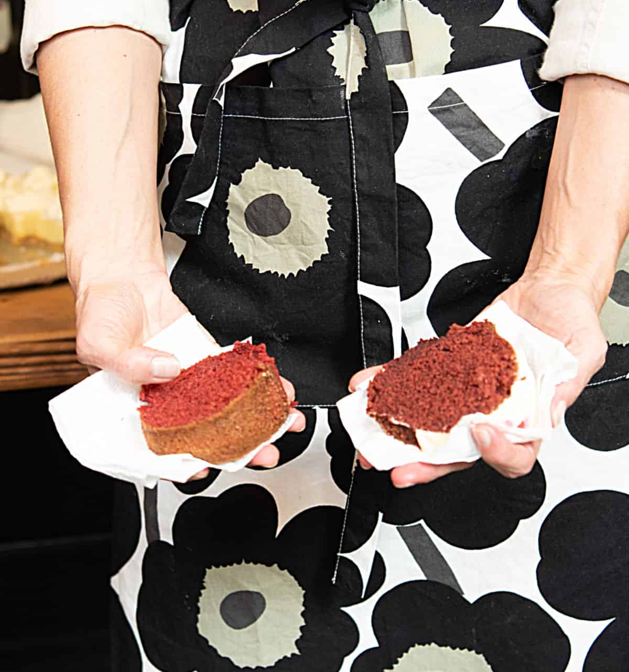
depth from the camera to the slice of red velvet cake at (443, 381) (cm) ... 84
